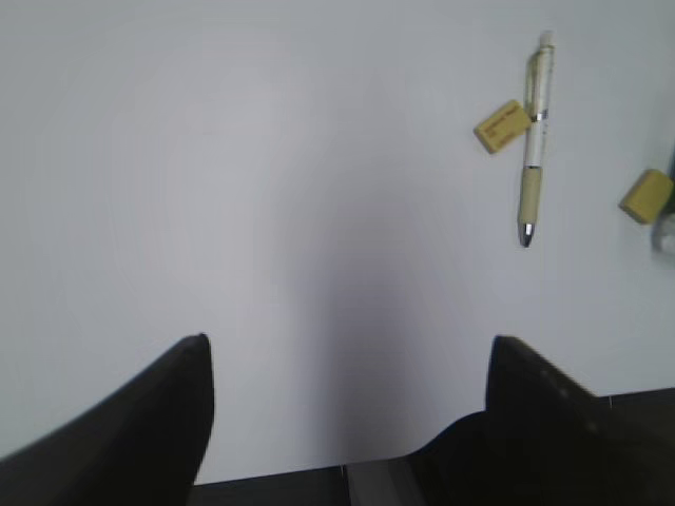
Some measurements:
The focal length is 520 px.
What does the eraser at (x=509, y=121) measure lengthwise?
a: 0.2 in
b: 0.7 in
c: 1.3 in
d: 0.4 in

c: 1.3 in

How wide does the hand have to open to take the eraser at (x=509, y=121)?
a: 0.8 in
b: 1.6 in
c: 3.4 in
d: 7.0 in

a: 0.8 in

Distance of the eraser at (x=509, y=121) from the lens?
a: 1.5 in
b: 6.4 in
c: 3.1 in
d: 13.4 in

d: 13.4 in

